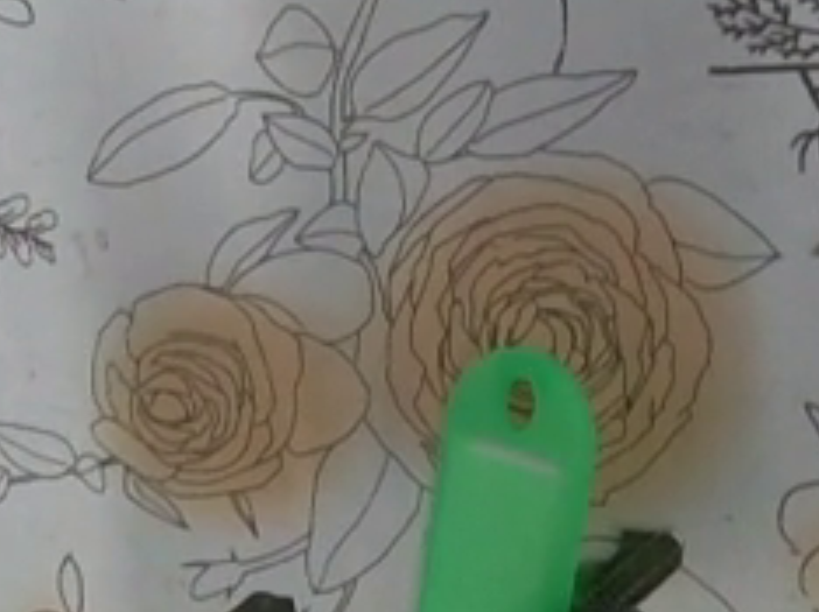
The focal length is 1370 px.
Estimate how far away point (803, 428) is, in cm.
15.1
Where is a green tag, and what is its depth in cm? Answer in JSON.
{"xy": [512, 487], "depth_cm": 14.0}
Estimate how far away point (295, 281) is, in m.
0.16
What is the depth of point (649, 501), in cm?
15.6
